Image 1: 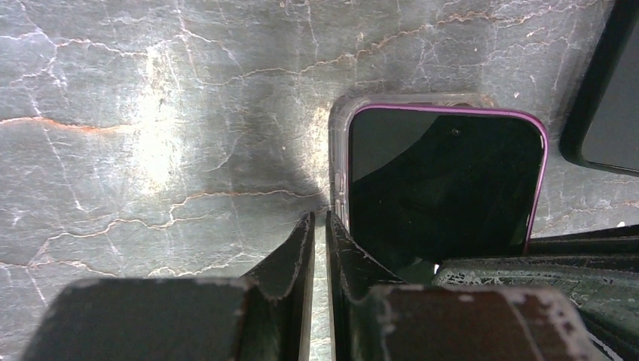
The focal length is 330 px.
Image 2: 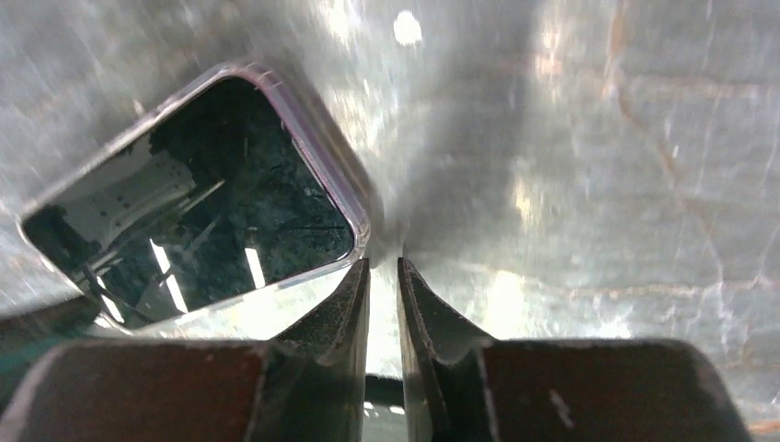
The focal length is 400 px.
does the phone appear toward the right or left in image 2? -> left
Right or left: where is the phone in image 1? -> right
